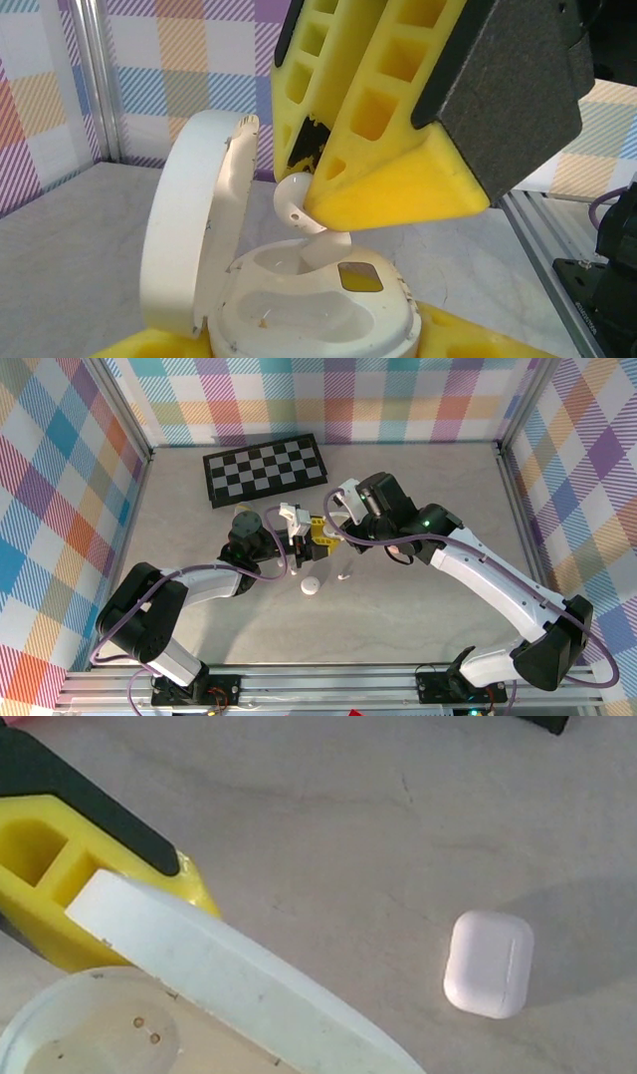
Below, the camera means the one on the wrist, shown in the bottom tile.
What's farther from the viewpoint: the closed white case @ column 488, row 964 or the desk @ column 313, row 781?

The desk.

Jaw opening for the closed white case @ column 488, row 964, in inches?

About 1.7 inches.

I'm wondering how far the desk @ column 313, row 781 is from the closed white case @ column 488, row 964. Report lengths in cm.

About 15.7 centimetres.

